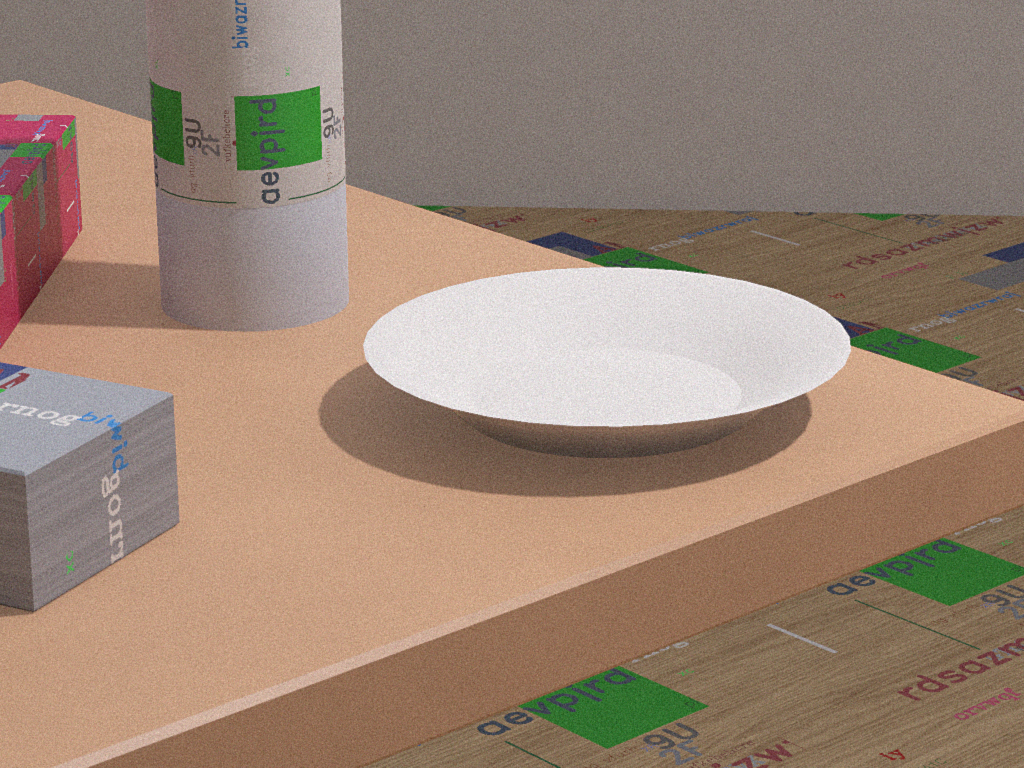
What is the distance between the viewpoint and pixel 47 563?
0.790 m

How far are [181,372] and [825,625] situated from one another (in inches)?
67.60

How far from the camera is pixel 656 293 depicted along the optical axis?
0.972 meters

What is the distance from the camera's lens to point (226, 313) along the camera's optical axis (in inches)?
38.97

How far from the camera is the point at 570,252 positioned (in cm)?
359.8

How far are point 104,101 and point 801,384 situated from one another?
295.8 centimetres

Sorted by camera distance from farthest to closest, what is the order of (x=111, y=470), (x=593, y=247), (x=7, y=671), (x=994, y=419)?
1. (x=593, y=247)
2. (x=994, y=419)
3. (x=111, y=470)
4. (x=7, y=671)

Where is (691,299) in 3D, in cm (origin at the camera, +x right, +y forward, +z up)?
(5.5, 96.8, 2.6)

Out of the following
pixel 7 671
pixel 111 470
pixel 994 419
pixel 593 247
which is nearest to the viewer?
pixel 7 671

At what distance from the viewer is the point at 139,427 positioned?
32.19 inches

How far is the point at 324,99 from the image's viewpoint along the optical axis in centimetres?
98.0

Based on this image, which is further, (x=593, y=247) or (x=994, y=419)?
(x=593, y=247)

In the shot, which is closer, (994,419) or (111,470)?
(111,470)

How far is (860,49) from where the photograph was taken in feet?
12.023

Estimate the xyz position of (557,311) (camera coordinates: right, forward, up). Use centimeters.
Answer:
(1.4, 96.8, 2.2)

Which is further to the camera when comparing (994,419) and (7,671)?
(994,419)

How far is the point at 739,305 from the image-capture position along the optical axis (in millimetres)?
959

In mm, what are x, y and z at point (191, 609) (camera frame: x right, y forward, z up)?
(-79, 790, -56)

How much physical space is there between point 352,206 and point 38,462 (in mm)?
351

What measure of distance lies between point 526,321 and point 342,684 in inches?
8.96

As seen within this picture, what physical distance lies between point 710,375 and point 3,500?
24.2cm

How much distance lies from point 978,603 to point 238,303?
1.752m

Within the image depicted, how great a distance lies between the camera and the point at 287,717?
2.461ft
